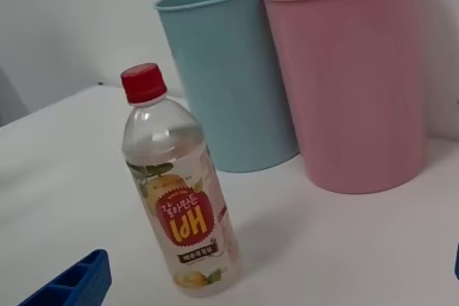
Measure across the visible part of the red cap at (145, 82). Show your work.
True span ≈ 3.0 cm
Endpoints: (124, 90), (162, 77)
Span in pixels = √((162 − 124)² + (90 − 77)²) = 40 px
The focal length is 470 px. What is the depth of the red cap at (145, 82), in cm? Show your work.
Depth = focal length × true span ÷ span in pixels = 470 × 3.0 ÷ 40 = 35.2 cm
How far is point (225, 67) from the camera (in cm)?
53.6
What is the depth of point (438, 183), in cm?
49.9
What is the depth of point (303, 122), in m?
0.51
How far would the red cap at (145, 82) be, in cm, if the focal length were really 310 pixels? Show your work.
Depth = focal length × true span ÷ span in pixels = 310 × 3.0 ÷ 40 = 23.2 cm
